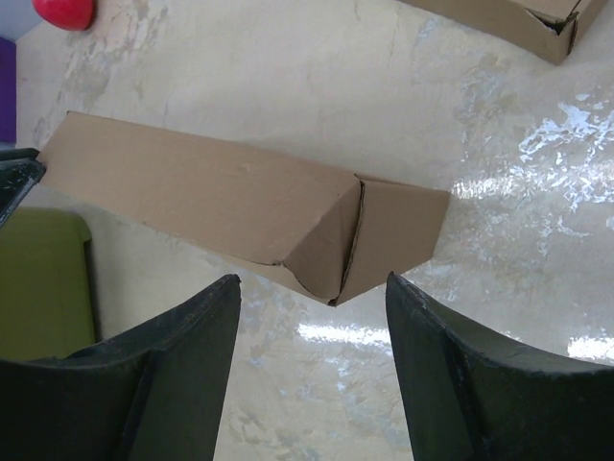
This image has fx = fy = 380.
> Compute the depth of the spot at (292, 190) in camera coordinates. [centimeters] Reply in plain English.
Its depth is about 17.4cm.
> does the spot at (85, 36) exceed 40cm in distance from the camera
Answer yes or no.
Yes
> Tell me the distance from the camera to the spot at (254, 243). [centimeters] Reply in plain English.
Estimated at 16.9cm.
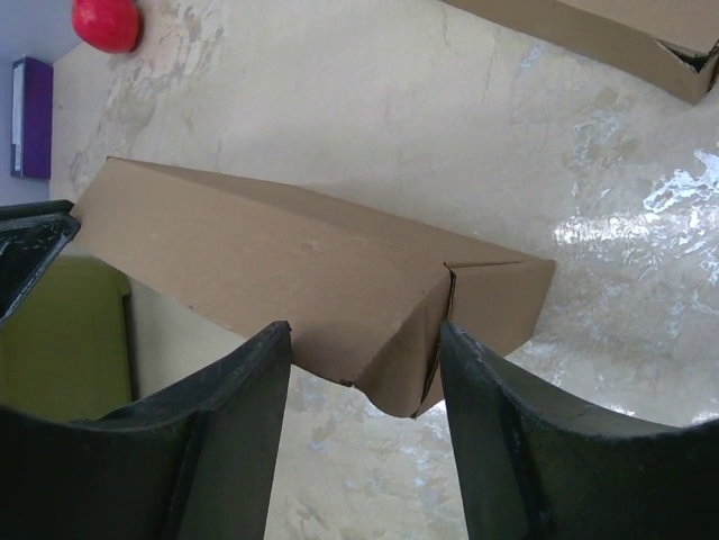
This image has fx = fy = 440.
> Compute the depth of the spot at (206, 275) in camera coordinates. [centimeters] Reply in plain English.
Its depth is about 19.7cm.
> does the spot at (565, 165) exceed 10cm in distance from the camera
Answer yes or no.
Yes
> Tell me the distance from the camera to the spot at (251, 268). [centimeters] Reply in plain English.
Estimated at 18.5cm.
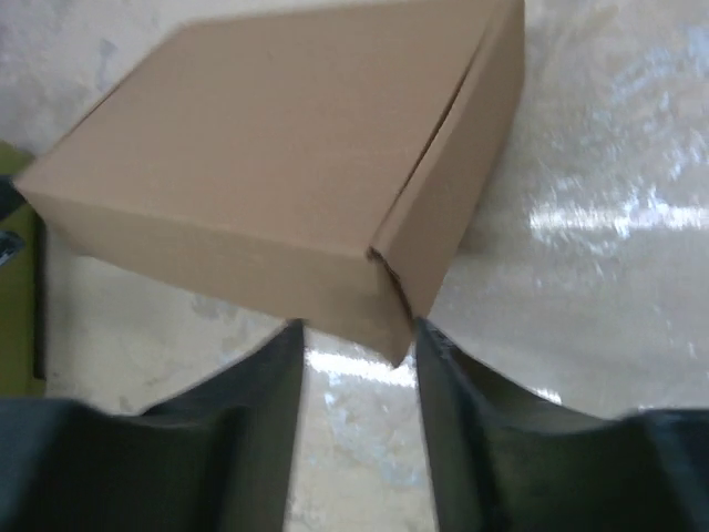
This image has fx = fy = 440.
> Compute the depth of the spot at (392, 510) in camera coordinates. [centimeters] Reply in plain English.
Its depth is about 31.0cm.
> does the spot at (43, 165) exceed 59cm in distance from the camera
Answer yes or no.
No
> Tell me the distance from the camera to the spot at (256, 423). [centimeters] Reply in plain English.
Estimated at 7.4cm.
